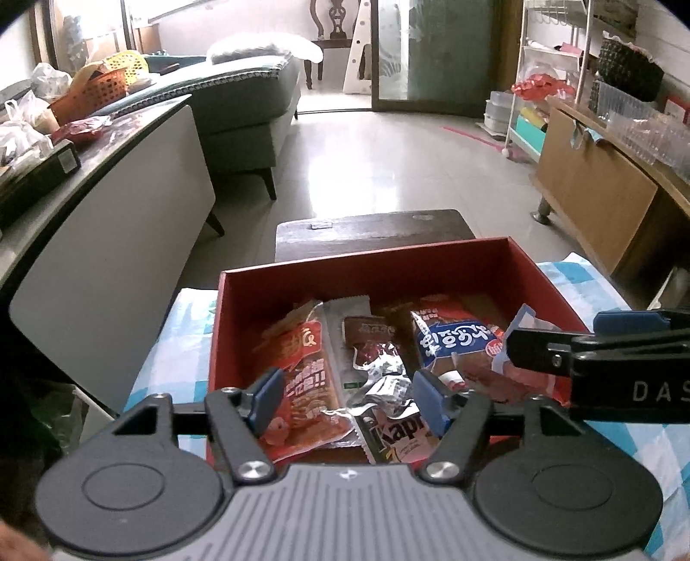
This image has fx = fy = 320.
Q: How far does the camera sit from point (406, 99)? Tell me briefly.
A: Roughly 150.9 cm from the viewpoint.
Q: distance camera point (471, 408)
Tell me briefly.
A: I'd say 8.7 cm.
Q: For this image, determine the depth of point (340, 159). Tell me briefly.
A: Close to 110.5 cm.
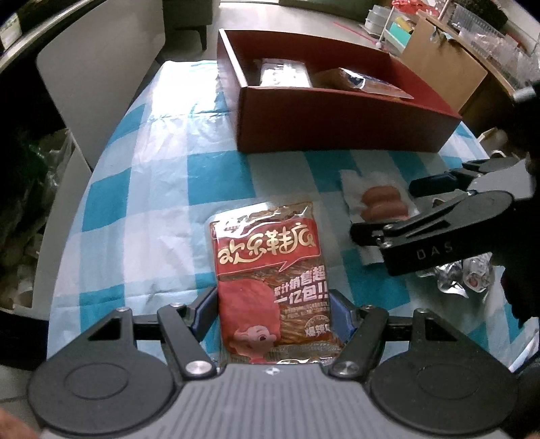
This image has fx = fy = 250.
Q: How far does the camera sit from point (216, 252)? Tell me briefly.
A: Roughly 15.4 cm from the viewpoint.
Q: distance camera point (323, 27)
Tell me briefly.
A: I'd say 105.1 cm.
Q: For this image, determine the depth of point (108, 324). Tell me briefly.
A: Close to 7.5 cm.
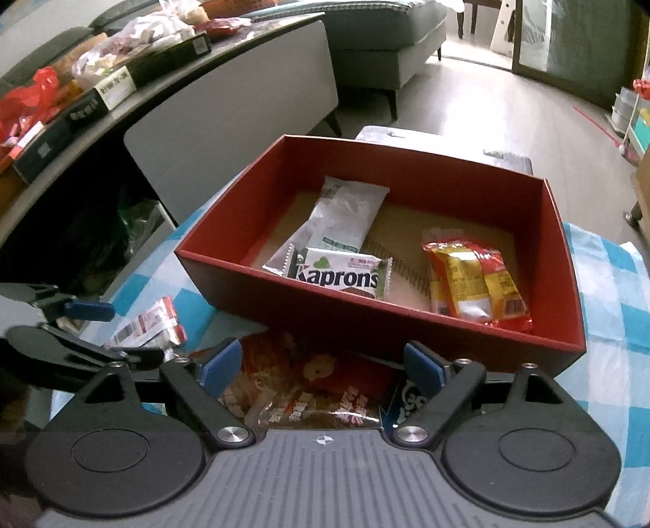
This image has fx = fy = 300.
Q: How far does the camera sit from point (153, 134)? Tell me briefly.
A: Roughly 36.0 cm from the viewpoint.
Q: distance camera point (149, 342)
Tell me briefly.
A: I'd say 23.2 cm.
Q: For this image, determine the depth of point (411, 235). Tell me briefly.
A: Close to 27.7 cm.
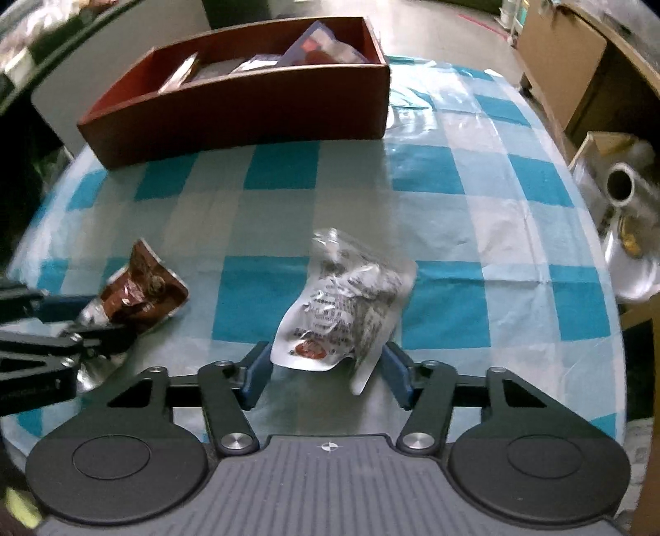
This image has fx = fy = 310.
Q: How far does the camera sit from point (137, 260)? Tell me briefly.
A: Roughly 17.2 cm from the viewpoint.
Q: distance camera point (356, 390)
Tell me briefly.
A: I'd say 15.1 cm.
Q: For this image, determine the depth of point (250, 271). Tell me briefly.
A: Close to 18.5 cm.
